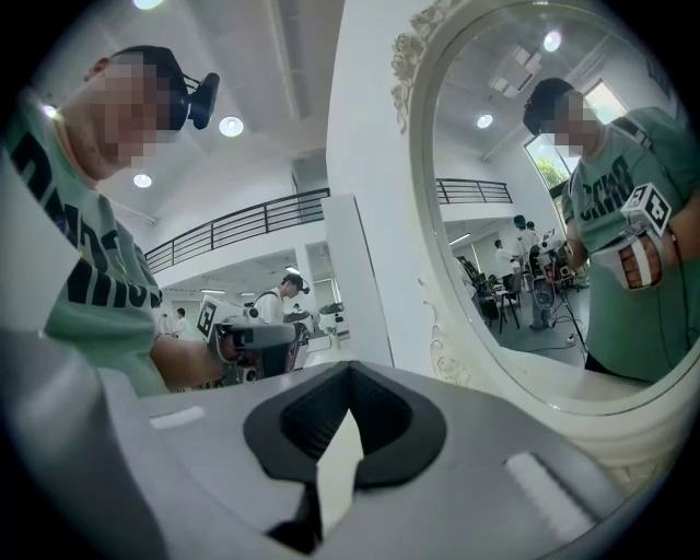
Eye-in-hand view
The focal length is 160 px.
Roughly how far is the spot at pixel (292,252) from the spot at pixel (366,155) in the actual scene (millimetres)?
2902 mm
Is the spot at pixel (466,177) located more distant from the camera compared to the spot at pixel (366,155)? True or false?
True
The spot at pixel (223,371) — depth (millimetres)?
207 mm
What's the depth of the spot at pixel (369,423) in this frame (millimetres)?
80 mm
How much more depth does the spot at pixel (292,252) have than the spot at pixel (432,360) (millimetres)?
2797 mm
depth of the spot at pixel (407,312)
Measure in millimetres.
584 mm
